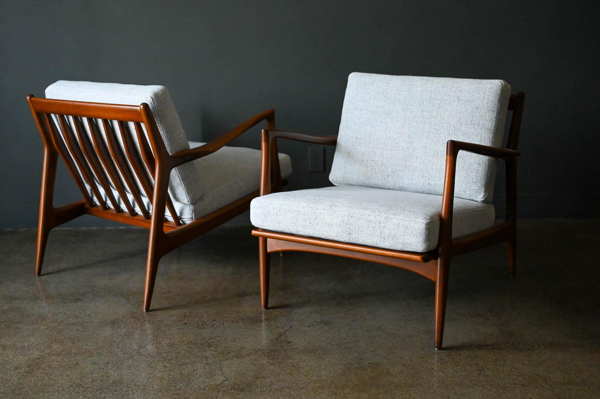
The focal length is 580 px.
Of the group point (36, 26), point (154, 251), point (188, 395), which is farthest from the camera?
point (36, 26)

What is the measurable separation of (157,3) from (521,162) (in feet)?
6.57

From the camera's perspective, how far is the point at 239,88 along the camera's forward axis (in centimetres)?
293

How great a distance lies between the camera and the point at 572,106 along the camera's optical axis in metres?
2.92

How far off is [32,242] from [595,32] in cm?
293

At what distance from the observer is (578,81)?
9.53ft

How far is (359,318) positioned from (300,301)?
243 millimetres

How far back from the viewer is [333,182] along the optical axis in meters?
2.20

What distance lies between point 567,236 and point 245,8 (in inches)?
75.1

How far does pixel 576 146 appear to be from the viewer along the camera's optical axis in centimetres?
295

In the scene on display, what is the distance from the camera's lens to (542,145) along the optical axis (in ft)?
9.69

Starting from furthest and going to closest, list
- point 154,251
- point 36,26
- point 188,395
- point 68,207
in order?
point 36,26 → point 68,207 → point 154,251 → point 188,395

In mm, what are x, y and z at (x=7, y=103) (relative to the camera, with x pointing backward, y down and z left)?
(-2918, -487, 1477)

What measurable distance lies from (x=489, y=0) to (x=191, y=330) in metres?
2.13

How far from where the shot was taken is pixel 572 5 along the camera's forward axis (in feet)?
9.29

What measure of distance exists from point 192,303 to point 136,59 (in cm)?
143

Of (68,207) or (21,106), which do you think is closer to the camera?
(68,207)

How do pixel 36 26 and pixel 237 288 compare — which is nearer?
pixel 237 288

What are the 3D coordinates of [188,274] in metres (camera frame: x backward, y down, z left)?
(-2.33, 0.30, 0.45)

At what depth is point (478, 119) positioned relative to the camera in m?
1.91

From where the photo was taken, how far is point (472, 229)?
180cm

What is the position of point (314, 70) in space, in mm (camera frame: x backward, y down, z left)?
(-2916, -651, -71)
